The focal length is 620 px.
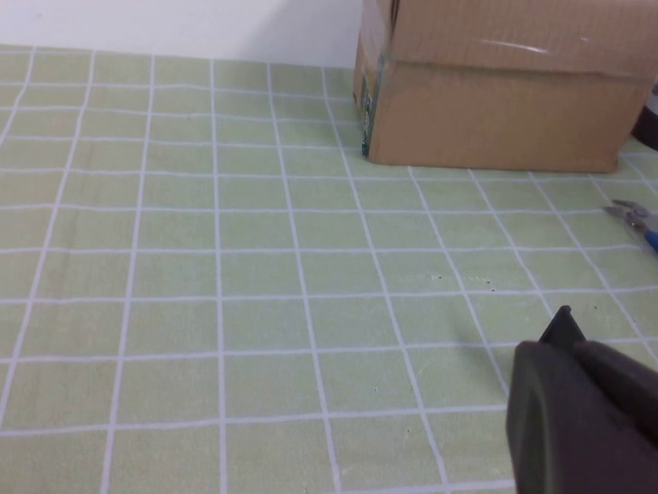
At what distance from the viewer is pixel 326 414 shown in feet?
1.011

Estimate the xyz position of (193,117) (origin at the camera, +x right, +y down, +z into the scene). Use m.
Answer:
(-0.105, -0.115, 0.500)

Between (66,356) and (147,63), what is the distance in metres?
0.329

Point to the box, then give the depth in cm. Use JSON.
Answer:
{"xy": [494, 83], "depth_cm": 43.3}

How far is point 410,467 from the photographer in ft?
0.956

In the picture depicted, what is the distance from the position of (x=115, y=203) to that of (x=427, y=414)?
24.2 centimetres

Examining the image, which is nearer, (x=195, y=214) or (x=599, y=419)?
(x=599, y=419)

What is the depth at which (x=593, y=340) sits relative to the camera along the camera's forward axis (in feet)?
1.193

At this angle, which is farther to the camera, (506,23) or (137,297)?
(506,23)

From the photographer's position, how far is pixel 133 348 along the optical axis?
0.326 metres

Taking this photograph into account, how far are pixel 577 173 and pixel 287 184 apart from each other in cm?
23.1

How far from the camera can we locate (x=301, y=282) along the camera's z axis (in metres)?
0.375

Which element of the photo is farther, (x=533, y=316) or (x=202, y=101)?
(x=202, y=101)

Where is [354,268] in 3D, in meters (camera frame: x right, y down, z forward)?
(0.018, 0.004, 0.390)

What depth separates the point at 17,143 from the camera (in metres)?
0.449

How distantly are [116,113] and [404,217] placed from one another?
24.2 cm

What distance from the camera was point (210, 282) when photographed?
0.367 m

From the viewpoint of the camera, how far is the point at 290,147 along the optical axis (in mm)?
484
